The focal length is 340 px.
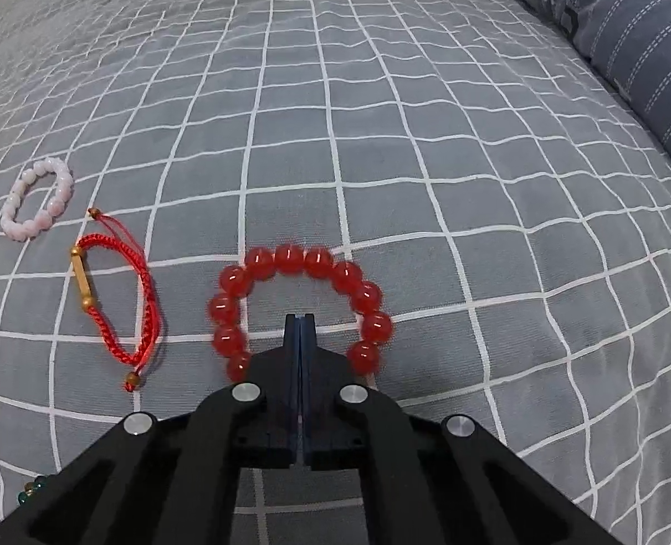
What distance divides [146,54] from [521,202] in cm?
36.2

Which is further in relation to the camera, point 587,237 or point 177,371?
point 587,237

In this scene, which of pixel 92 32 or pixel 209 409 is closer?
pixel 209 409

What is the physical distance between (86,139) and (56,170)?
38 millimetres

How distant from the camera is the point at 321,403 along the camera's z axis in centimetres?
8.0

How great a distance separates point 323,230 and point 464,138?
11.7 cm

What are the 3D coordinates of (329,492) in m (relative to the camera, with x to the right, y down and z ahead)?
(0.000, 0.084, 0.110)

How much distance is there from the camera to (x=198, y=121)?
0.200m

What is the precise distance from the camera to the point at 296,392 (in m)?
0.084

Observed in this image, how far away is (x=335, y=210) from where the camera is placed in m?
0.166

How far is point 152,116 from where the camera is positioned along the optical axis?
20.3 cm

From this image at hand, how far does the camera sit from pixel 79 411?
11.2 centimetres

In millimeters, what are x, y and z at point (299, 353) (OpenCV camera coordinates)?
(-10, 24, 97)

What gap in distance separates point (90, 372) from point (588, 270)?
0.835 feet

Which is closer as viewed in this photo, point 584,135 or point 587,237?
point 587,237

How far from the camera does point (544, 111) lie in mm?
223

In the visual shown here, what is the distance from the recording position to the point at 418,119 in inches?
8.05
